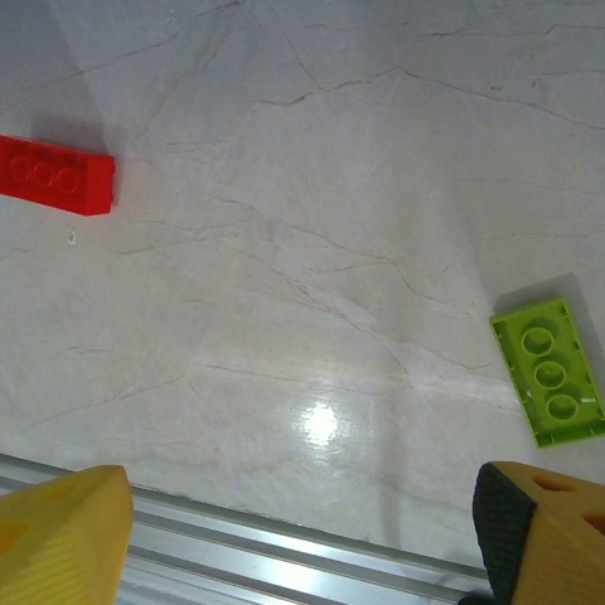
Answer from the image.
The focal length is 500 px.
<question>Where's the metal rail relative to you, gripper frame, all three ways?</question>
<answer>Left: 3 in, down: 9 in and forward: 6 in</answer>
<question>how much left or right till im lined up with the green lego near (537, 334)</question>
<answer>Right: 4 in</answer>
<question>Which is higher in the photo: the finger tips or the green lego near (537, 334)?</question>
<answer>The green lego near (537, 334)</answer>
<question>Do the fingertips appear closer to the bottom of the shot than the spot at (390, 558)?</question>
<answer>No</answer>
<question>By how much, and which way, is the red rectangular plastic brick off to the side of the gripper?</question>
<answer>Left: 5 in</answer>
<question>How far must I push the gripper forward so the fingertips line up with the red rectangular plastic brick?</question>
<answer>8 in</answer>
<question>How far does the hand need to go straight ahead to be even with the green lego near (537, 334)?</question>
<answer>5 in</answer>
